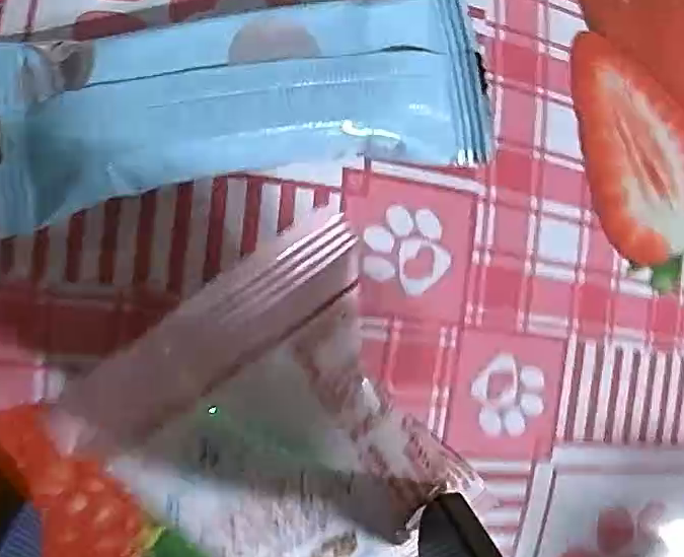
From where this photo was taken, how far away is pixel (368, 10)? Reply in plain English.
Somewhere near 11.2 centimeters.
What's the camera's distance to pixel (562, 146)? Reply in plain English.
13.7 centimeters from the camera.
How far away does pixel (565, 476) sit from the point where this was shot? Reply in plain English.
14.0 centimeters.
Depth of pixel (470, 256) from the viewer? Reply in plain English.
Around 13.1 centimeters.
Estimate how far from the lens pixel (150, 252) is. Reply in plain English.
Maybe 11.3 centimeters.
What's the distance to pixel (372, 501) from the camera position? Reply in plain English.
Pixel (372, 501) sits about 11.6 centimeters away.
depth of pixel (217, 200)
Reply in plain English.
It's about 11.6 centimeters away.
